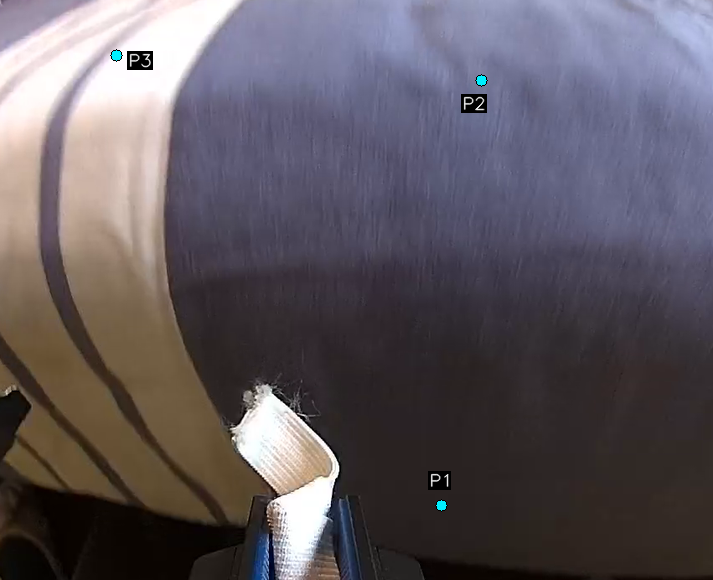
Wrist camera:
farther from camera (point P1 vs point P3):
point P1
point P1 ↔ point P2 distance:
17.0 cm
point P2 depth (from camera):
14.4 cm
